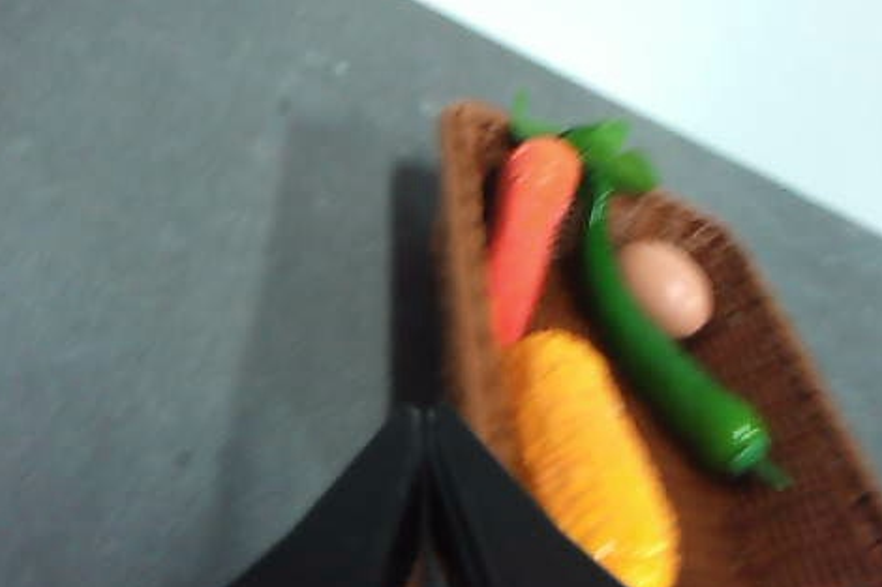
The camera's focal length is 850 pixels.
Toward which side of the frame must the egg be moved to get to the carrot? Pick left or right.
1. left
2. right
1. left
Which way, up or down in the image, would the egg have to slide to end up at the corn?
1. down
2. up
1. down
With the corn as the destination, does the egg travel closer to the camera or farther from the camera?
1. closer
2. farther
1. closer
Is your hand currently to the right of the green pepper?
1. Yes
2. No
2. No
